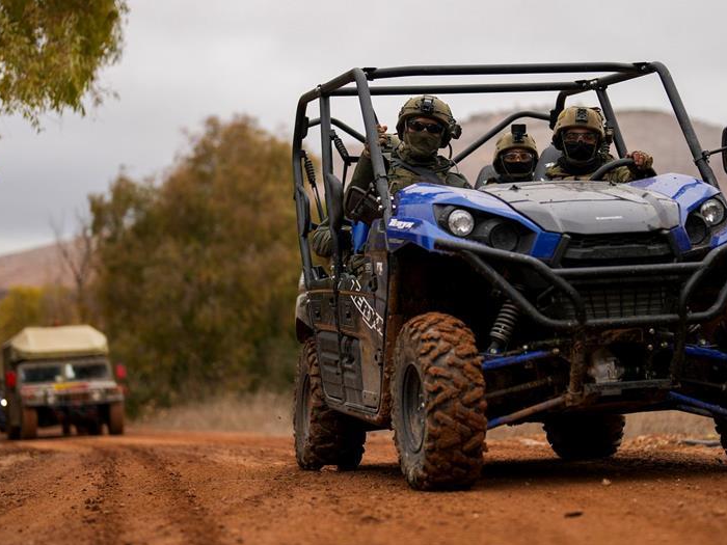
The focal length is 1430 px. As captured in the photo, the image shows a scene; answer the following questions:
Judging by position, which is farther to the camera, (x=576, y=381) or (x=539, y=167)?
(x=539, y=167)

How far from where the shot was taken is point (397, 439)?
8.61m

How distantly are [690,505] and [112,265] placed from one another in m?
37.4

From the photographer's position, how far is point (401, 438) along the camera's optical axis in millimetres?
8590

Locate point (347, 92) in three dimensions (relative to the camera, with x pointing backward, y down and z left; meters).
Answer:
(-10.72, -1.35, 0.12)

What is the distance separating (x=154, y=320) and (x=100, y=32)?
24.7 m

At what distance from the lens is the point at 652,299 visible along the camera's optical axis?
8138 millimetres

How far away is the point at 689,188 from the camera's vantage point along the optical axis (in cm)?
858

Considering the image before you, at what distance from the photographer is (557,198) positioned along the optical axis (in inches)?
330

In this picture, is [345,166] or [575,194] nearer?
[575,194]

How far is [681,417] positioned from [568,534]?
32.2 feet

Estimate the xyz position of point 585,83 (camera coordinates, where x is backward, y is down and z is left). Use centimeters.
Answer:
(-1096, -146, -171)

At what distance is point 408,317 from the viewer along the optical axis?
8800 millimetres

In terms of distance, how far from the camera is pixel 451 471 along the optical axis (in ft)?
26.5

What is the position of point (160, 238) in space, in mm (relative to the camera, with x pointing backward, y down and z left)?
(-42853, -1024, 6038)

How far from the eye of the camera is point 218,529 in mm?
7075

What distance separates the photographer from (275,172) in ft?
141

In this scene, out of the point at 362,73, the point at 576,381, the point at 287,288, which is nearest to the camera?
the point at 576,381

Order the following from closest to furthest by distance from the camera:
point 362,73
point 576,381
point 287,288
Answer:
1. point 576,381
2. point 362,73
3. point 287,288

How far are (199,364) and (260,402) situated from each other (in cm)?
538

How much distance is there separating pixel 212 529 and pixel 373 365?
8.21 feet

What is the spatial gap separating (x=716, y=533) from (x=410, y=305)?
313cm
